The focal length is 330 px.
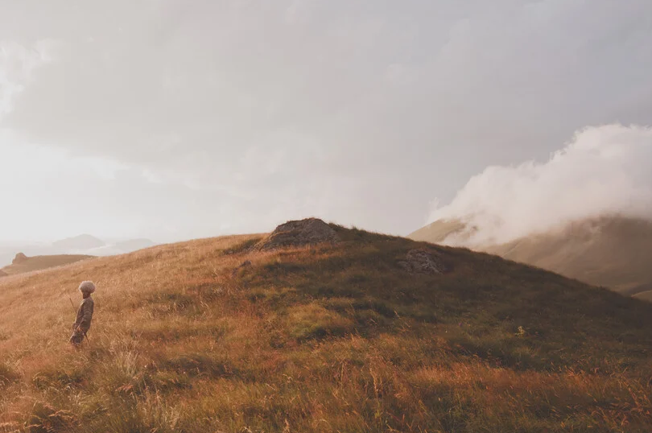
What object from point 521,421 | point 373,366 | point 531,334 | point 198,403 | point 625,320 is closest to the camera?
point 521,421

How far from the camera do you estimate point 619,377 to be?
18.0 ft

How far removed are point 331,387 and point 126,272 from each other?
21.3 metres

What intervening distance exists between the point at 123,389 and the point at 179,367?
5.20ft

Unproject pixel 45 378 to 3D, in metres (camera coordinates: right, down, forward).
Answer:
(-5.62, 3.28, 6.27)

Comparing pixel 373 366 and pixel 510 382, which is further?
pixel 373 366

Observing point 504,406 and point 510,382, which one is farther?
point 510,382

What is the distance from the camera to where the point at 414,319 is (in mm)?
11685

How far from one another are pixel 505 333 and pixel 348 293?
571 centimetres

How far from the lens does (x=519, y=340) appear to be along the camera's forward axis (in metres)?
10.3

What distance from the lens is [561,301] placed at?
16.3 meters

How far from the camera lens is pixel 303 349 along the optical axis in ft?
25.9

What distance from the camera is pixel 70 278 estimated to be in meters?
23.5

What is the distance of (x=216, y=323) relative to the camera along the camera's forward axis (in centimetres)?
999

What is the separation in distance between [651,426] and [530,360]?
581 cm

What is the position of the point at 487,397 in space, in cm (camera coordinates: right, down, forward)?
(218, 249, 452)

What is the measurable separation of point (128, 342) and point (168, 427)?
561 centimetres

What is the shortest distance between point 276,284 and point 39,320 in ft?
31.7

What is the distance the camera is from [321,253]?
19356mm

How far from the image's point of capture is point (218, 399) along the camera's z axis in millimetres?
4768

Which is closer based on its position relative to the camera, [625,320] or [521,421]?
[521,421]

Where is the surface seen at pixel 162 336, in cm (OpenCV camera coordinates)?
(-461, 343, 898)

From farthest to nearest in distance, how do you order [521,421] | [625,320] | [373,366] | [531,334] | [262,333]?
[625,320], [531,334], [262,333], [373,366], [521,421]
